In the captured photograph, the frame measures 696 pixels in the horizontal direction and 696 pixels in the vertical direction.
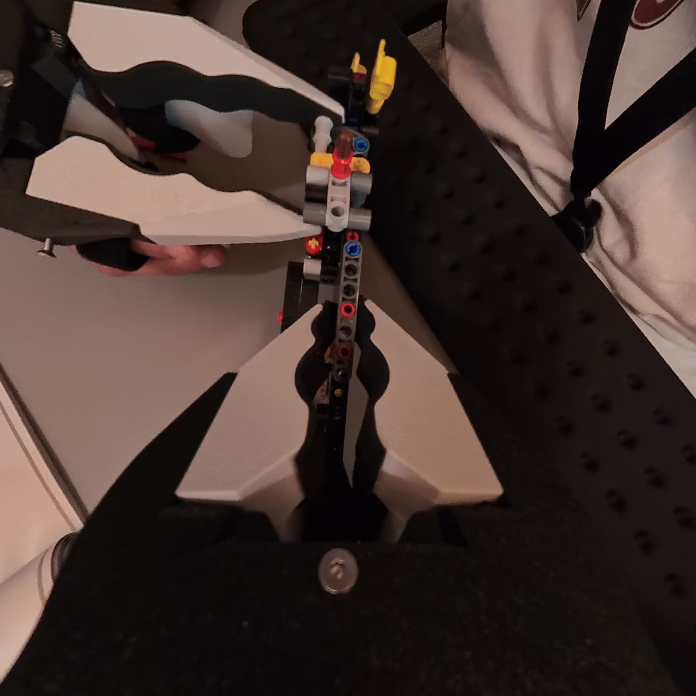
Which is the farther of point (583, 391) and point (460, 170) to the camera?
point (460, 170)

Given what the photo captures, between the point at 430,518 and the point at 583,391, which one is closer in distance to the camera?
the point at 430,518

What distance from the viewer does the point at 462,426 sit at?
80 mm

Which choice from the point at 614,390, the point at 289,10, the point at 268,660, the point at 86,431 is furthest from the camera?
the point at 289,10

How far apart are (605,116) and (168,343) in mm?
269

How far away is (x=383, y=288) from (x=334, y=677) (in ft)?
0.639

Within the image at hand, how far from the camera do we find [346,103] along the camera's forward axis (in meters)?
0.128

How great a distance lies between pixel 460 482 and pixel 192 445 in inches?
2.34

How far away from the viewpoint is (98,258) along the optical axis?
0.436ft

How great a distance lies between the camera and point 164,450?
0.073 meters

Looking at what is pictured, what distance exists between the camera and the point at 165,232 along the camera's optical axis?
11.6cm

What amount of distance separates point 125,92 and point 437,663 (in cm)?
18.6

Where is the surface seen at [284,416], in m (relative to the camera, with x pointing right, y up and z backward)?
(-0.016, -0.017, -0.081)

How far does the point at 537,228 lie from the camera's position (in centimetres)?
19.9

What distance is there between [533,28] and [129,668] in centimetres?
27.8

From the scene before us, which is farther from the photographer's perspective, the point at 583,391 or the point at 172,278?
the point at 172,278

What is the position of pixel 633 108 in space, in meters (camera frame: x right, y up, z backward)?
(0.119, 0.100, -0.136)

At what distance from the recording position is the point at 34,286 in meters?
0.223

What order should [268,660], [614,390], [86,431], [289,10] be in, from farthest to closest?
[289,10]
[86,431]
[614,390]
[268,660]

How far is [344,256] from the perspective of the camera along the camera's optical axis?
0.407ft

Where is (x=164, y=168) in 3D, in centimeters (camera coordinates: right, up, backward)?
(-13.7, 13.4, -23.9)

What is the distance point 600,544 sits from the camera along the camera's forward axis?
58mm
